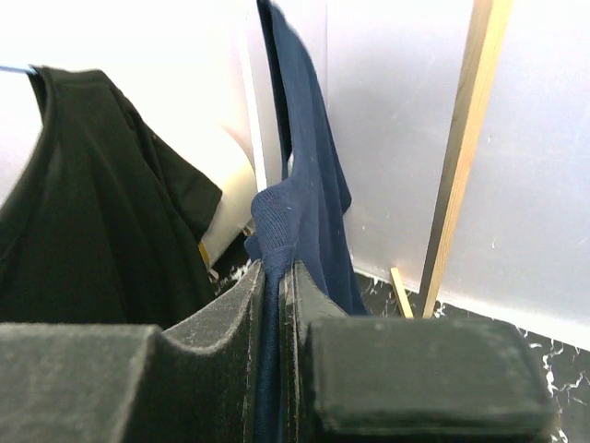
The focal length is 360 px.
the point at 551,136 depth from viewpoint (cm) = 37.8
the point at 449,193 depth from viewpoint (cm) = 31.2
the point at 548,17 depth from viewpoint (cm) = 31.7
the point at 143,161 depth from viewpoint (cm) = 40.2
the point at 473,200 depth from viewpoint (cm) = 47.4
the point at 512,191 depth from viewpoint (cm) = 44.0
